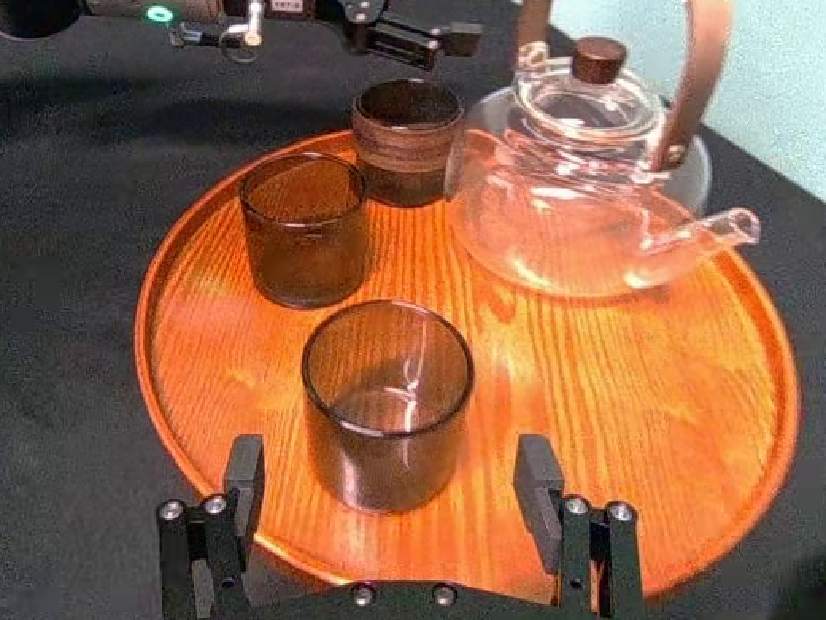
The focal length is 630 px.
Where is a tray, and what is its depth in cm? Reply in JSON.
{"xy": [660, 391], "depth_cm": 30.1}
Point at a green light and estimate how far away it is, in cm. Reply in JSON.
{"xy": [159, 13], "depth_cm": 36.2}
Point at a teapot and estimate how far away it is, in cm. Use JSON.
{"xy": [564, 156], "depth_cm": 31.5}
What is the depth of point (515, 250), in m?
0.338
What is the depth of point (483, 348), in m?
0.322
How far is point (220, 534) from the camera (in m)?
0.148
